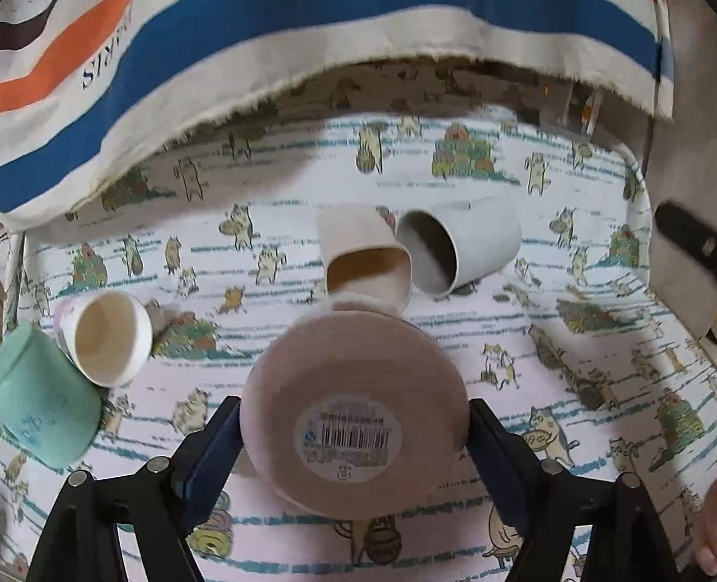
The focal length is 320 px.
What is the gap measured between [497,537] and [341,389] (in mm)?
131

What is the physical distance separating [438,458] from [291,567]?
0.343 feet

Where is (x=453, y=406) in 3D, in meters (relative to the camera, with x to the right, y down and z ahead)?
(0.032, 0.038, 0.095)

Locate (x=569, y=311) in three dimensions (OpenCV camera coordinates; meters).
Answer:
(0.217, 0.017, 0.269)

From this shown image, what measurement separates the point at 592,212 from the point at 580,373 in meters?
0.252

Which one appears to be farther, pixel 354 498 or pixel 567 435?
pixel 567 435

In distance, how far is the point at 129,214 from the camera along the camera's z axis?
0.302m

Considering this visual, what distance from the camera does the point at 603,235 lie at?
346 millimetres

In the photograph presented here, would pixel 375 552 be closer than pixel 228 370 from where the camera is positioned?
Yes

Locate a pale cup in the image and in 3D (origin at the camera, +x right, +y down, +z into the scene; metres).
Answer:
(353, 408), at (-0.001, 0.037, 0.094)

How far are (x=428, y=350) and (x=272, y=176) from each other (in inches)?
10.75

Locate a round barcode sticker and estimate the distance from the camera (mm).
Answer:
(347, 437), 93 mm

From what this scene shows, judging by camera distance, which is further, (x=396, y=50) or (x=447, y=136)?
(x=447, y=136)

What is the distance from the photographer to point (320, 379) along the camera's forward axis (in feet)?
0.308

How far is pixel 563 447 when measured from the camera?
155 millimetres

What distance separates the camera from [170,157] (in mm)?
280

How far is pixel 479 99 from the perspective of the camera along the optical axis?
1.238 feet

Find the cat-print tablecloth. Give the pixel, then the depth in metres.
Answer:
[583, 332], 0.245 metres

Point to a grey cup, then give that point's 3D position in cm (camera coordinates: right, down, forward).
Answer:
(460, 251), at (8.1, -3.2, 24.1)

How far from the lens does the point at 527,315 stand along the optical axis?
26.4cm

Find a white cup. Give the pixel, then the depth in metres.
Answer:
[108,338], 0.226 metres

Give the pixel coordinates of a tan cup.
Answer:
(366,255)

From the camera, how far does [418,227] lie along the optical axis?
0.299 meters
